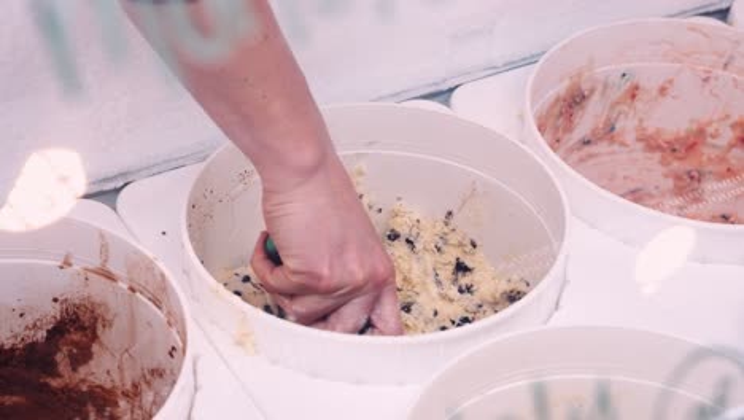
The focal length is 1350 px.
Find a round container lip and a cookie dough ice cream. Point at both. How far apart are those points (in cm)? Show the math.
Round container lip: at (395, 338), depth: about 75.9 cm
Cookie dough ice cream: at (423, 276), depth: about 92.4 cm
Gap across the image: about 3.5 cm
Depth gap = 92.4 - 75.9 = 16.5 cm
Straight-line distance = sqrt(gap across the image^2 + depth gap^2) = sqrt(3.5^2 + 16.5^2) = 16.9 cm
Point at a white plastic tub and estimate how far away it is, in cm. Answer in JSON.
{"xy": [390, 175], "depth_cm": 97.1}
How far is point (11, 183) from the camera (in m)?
0.873
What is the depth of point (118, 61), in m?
0.851
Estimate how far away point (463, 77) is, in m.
1.009
